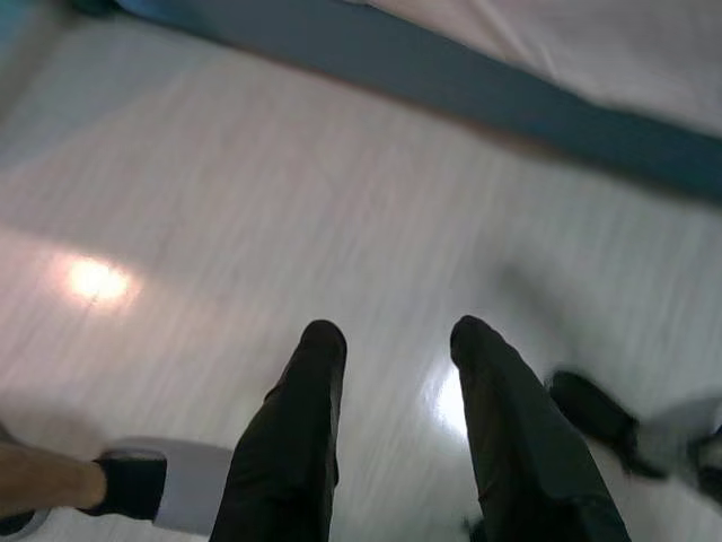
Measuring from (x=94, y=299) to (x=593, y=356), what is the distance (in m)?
0.767

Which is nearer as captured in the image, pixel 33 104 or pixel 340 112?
pixel 340 112

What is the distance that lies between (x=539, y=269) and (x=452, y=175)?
7.67 inches

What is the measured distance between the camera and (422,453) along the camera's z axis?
624 mm

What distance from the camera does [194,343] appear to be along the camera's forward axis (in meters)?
0.705

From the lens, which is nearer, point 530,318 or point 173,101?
point 530,318

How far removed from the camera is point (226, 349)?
27.42 inches

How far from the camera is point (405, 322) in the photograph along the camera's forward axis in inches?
26.37

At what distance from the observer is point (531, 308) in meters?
0.656

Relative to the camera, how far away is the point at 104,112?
34.30 inches

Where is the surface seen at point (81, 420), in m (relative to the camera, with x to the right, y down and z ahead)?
(-0.430, 0.231, 0.699)

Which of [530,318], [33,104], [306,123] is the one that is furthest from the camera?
[33,104]

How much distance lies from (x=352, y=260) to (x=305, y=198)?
0.129m

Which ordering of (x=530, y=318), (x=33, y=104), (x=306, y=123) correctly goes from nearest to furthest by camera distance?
(x=530, y=318), (x=306, y=123), (x=33, y=104)

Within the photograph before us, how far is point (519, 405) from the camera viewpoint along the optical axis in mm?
73

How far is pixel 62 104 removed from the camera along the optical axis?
2.934 feet

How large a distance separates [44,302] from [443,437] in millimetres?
676

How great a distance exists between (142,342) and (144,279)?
0.102 m

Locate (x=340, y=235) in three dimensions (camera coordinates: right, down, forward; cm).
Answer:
(-3.8, -5.1, 71.4)

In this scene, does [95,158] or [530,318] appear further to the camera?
[95,158]

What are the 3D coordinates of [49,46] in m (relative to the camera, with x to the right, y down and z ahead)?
(-0.611, -0.428, 0.892)

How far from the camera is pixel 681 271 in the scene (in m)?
0.649

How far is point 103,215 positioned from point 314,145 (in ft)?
1.270
